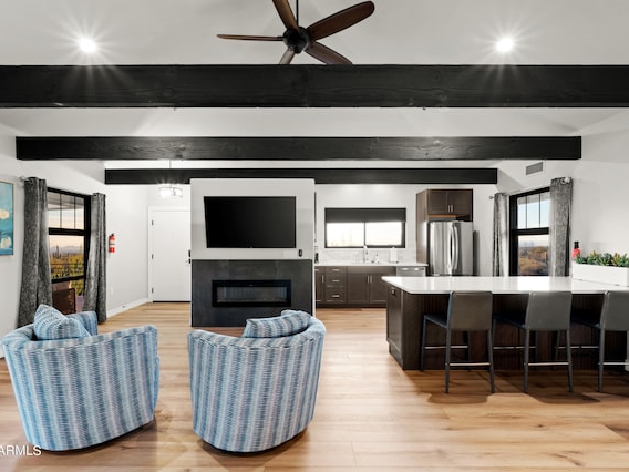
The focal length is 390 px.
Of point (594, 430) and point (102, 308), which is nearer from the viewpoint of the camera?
point (594, 430)

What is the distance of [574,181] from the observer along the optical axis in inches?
189

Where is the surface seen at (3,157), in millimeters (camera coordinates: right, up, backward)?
(-3614, 908, -4603)

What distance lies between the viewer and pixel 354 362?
14.1 ft

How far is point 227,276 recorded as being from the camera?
623cm

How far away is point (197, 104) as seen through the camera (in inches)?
116

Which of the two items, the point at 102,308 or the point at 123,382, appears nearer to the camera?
the point at 123,382

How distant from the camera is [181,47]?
2879 mm

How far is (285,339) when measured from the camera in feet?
7.97

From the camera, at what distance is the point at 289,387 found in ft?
8.09

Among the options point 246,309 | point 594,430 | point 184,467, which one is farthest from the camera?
point 246,309

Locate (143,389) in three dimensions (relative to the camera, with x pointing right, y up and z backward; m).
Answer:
(-1.18, -1.06, -2.73)

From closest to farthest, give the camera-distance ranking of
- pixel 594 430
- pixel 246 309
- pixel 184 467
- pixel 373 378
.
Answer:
pixel 184 467 → pixel 594 430 → pixel 373 378 → pixel 246 309

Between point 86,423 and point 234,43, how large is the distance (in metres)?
2.73

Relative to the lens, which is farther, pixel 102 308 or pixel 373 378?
pixel 102 308

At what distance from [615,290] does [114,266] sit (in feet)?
23.7

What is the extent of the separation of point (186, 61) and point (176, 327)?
4227 millimetres

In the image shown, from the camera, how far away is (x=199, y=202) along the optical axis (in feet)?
20.6

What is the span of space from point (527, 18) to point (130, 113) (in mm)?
3759

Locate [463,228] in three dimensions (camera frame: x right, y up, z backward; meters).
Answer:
(2.80, 0.14, -7.39)

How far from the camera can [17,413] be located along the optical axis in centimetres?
308

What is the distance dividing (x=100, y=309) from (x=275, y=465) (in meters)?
5.13

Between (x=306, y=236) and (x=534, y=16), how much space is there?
434 cm
